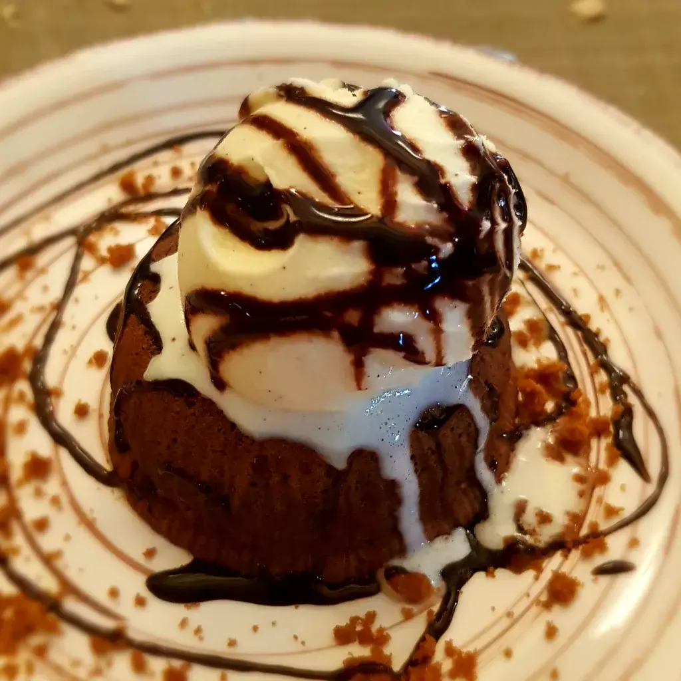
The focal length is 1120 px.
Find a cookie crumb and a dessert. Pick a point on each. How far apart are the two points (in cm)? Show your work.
Cookie crumb: at (410, 586), depth ≈ 20.8 cm
Dessert: at (324, 339), depth ≈ 17.9 cm
Offset across the image ≈ 4.8 cm
Depth offset = 20.8 − 17.9 = 2.9 cm
Total distance = √(offset across the image² + depth offset²) = √(4.8² + 2.9²) = 5.6 cm
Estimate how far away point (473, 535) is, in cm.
21.7
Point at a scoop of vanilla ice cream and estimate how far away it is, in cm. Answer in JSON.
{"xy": [325, 257], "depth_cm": 17.5}
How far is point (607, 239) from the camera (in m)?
0.263
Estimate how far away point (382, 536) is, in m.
0.211
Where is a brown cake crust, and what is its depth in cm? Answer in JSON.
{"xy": [286, 475], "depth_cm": 20.3}
